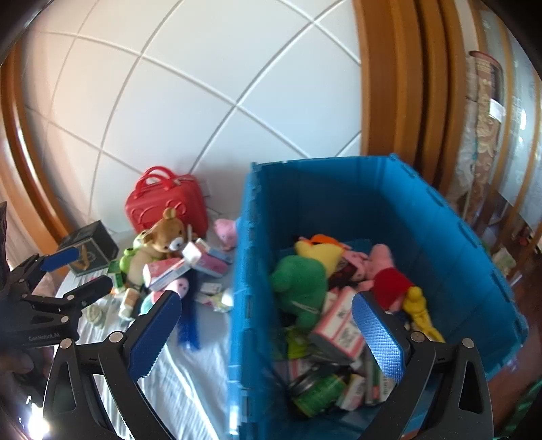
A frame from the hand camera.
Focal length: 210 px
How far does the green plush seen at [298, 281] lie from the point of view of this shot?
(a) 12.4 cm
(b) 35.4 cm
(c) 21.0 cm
b
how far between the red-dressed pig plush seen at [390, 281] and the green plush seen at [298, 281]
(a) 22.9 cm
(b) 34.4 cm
a
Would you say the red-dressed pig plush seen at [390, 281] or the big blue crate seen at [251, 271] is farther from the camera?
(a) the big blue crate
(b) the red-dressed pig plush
b
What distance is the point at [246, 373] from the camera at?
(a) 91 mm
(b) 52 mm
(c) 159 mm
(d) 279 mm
c
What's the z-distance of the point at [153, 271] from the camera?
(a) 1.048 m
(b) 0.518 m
b
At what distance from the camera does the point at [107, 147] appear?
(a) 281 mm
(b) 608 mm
b
